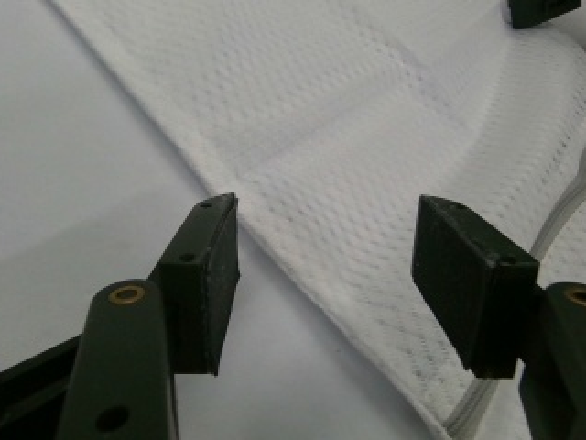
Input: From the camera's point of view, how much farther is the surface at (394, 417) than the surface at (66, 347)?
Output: 0.070 metres.
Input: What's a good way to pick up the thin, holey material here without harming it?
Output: Pinch it gently by the edge
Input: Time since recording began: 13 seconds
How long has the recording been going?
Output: 13 seconds
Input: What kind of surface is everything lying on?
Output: A plain, smooth white surface
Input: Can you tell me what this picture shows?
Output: Two black gripper fingers are poised over the edge of a white mesh fabric item with a grey strip along it, lying on a pale surface.
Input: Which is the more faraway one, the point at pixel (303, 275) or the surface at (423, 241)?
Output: The point at pixel (303, 275).
